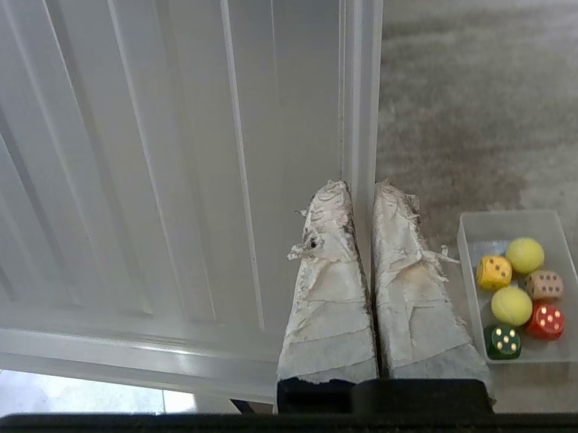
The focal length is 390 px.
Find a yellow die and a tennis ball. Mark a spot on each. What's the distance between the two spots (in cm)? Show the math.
Yellow die: at (492, 271), depth: about 68.8 cm
Tennis ball: at (525, 254), depth: about 69.3 cm
Gap across the image: about 6.8 cm
Depth gap = 69.3 - 68.8 = 0.5 cm
Distance = sqrt(gap across the image^2 + depth gap^2) = sqrt(6.8^2 + 0.5^2) = 6.8 cm
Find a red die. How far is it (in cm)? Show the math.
Position in the image: (546, 322)
Edges: (541, 338), (553, 305)
Apparent size = sqrt((553 - 541)^2 + (338 - 305)^2) = 35 px
Actual size: about 5.9 cm
Depth = focal length * actual size / apparent size = 390 * 5.9 / 35 = 65.7 cm
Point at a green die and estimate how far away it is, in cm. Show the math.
Position in the image: (501, 334)
Edges: (485, 342), (520, 342)
Apparent size = 520 - 485 = 35 px
Actual size: about 5.6 cm
Depth = focal length * actual size / apparent size = 390 * 5.6 / 35 = 62.4 cm
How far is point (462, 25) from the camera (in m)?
1.09
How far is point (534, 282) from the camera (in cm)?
67.8
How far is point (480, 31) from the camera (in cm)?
107.4
